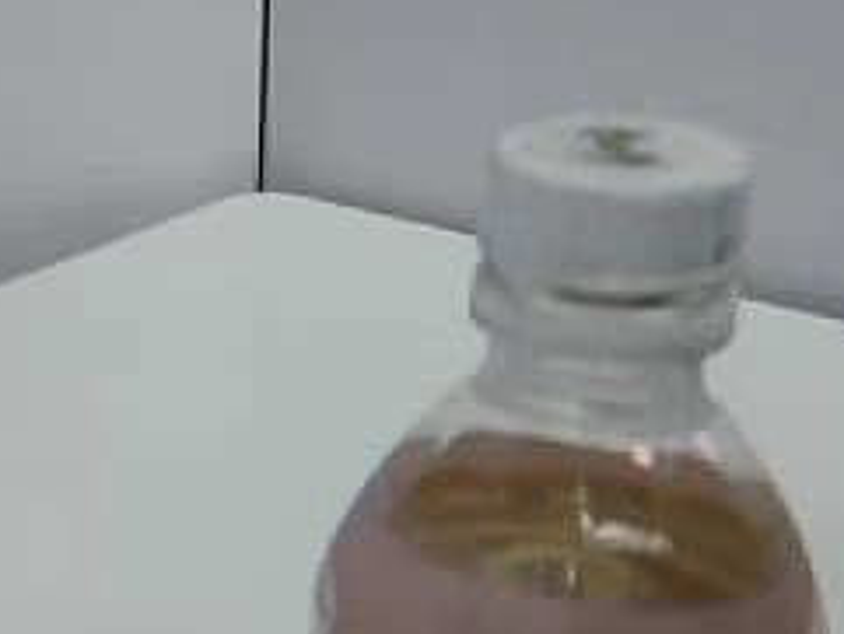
- If the robot picked up the white cap at (614, 211) and carried it over to the bottle at (569, 604), would it move up or down in the image? Answer in JSON.
- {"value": "down"}
- Check this for me: is the white cap at (614, 211) narrower than 6 centimetres? Answer in JSON.
- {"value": true}
- Which lateral direction should the bottle at (569, 604) be displaced in so that it is horizontally centred in the frame, the camera remaining stationary? Answer in JSON.
- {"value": "left"}
- Does the white cap at (614, 211) have to move left or right to be centred horizontally in the picture? Answer in JSON.
- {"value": "left"}
